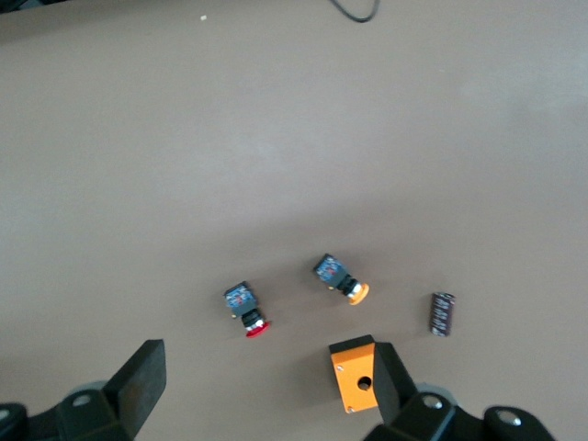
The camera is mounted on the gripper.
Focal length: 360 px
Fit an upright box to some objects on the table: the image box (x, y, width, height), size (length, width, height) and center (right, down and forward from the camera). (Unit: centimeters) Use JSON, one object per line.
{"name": "small toy figure", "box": [313, 254, 56, 51], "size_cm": [8.4, 3.8, 2.9], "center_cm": [6.9, 8.7, 53.4]}
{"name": "small toy figure", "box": [224, 281, 45, 57], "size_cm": [7.8, 4.0, 3.1], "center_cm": [-7.1, 13.2, 53.3]}
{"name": "black battery", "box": [430, 292, 26, 45], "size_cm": [6.4, 2.5, 2.8], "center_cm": [22.7, 14.4, 54.8]}

